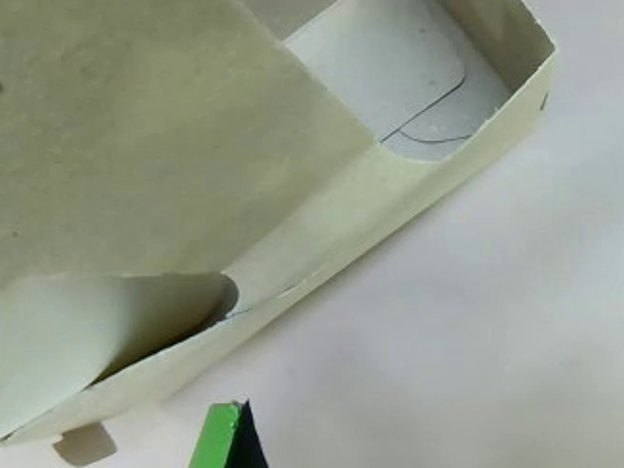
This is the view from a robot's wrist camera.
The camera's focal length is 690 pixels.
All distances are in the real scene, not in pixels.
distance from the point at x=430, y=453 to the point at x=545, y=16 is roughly 0.164 metres
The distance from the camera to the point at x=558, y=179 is 0.227 metres.
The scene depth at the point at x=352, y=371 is 0.244 metres.
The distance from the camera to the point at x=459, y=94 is 0.239 metres.
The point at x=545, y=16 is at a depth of 0.231 metres.
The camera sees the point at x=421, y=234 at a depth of 0.240 metres.
